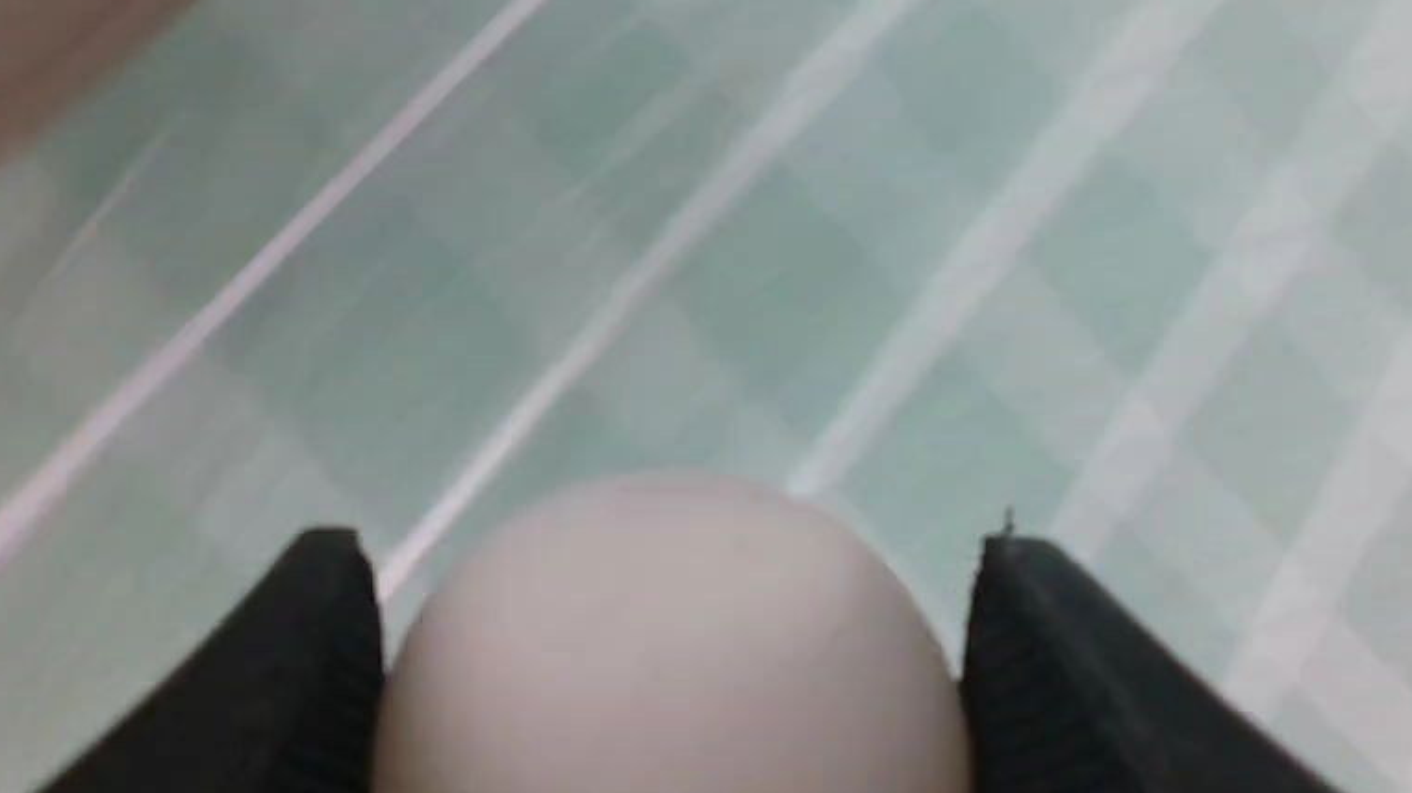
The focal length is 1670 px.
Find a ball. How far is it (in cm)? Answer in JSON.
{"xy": [675, 719], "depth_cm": 9.9}
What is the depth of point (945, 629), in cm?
22.5
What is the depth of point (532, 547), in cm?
10.6
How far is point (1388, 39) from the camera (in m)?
0.276
